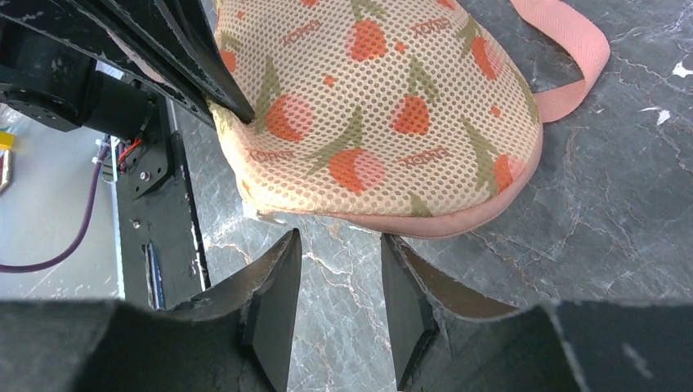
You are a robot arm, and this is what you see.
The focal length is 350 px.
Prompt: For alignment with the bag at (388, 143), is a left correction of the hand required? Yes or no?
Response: No

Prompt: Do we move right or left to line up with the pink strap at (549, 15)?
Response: Right

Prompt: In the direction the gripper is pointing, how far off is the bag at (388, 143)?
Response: 0.034 meters

